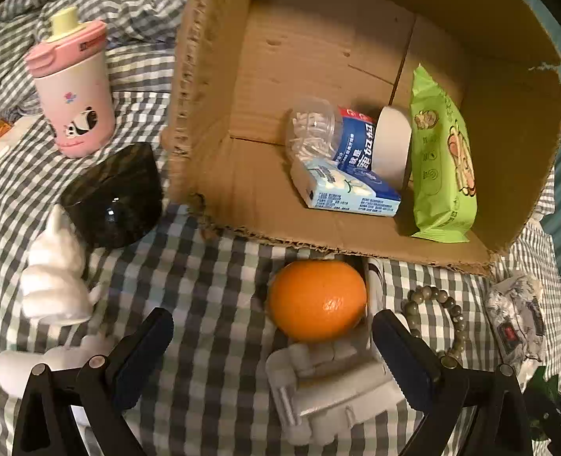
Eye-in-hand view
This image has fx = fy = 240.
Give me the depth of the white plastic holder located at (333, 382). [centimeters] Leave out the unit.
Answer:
10.9
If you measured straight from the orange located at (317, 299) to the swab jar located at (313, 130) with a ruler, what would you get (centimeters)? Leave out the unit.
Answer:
13.0
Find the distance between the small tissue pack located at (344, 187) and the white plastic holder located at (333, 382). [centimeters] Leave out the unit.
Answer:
11.3
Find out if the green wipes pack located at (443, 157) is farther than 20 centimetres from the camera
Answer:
no
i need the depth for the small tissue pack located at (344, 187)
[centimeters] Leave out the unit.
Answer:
14.4
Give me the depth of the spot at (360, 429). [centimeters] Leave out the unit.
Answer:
10.8
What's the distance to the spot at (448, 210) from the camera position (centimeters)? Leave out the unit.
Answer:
13.8
